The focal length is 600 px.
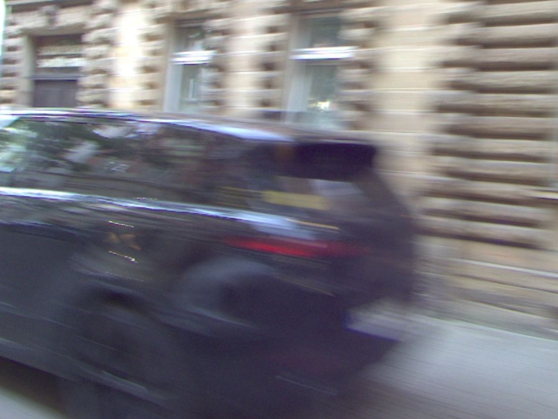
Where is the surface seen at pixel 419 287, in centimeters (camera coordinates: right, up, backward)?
(80, -43, -337)

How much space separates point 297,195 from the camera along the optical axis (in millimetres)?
2995

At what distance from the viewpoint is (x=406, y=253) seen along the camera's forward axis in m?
3.26

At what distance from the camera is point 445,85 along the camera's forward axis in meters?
6.51

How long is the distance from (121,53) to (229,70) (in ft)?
8.28

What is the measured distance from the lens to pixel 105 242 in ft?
10.6

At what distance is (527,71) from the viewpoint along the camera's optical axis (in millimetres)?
6155

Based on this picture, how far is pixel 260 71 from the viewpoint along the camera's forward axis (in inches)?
326

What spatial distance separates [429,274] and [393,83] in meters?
4.04

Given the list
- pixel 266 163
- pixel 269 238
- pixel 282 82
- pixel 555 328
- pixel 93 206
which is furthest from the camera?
pixel 282 82

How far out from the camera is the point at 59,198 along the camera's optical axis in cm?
351

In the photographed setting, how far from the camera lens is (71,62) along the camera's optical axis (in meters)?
11.7

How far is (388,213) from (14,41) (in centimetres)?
1107

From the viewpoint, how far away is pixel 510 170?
6.13 meters

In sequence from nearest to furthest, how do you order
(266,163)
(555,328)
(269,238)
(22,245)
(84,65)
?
(269,238), (266,163), (22,245), (555,328), (84,65)

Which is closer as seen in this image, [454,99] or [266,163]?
[266,163]

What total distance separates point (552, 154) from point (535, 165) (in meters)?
0.20

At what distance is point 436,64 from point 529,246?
87.1 inches

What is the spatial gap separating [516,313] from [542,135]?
1.82 metres

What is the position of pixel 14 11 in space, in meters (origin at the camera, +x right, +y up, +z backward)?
(-5.01, 3.67, -12.41)

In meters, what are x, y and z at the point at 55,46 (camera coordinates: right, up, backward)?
(-4.43, 3.17, -12.87)

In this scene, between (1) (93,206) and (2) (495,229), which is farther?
(2) (495,229)

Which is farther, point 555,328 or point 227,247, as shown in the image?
point 555,328
